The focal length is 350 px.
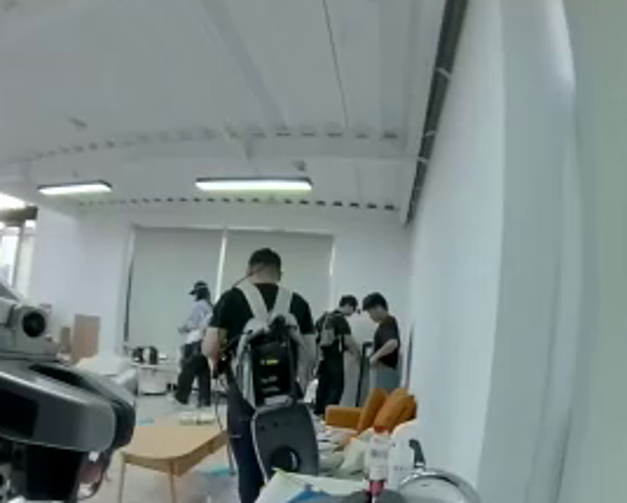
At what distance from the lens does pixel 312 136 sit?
118.55 inches

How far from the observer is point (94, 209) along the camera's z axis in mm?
4602

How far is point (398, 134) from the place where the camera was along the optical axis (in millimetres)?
2823

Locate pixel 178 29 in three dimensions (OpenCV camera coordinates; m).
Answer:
(-0.809, -1.305, 1.959)

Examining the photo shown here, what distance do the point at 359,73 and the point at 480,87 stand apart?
4.440ft

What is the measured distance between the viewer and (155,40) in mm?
2060

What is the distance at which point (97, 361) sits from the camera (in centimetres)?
415.3

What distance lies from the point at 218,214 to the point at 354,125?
2.088 meters

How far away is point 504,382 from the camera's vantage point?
618mm

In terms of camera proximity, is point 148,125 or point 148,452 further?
point 148,125

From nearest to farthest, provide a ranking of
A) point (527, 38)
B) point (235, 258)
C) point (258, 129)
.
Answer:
point (527, 38) < point (258, 129) < point (235, 258)

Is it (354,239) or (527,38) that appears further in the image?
(354,239)

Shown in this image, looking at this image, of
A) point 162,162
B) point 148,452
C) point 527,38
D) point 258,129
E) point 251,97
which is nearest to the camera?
point 527,38

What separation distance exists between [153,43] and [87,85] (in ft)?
2.663

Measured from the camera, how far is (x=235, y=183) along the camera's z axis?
3.289m

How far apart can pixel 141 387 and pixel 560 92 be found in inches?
195.35

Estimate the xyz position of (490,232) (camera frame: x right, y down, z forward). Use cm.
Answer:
(41.6, -5.5, 77.9)

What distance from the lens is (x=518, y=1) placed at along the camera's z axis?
0.796m

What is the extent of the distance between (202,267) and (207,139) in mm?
1572

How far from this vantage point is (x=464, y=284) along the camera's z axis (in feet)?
3.325

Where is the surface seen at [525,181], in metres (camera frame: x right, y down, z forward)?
(0.455, -0.170, 0.694)

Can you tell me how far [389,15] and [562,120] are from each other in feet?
4.466
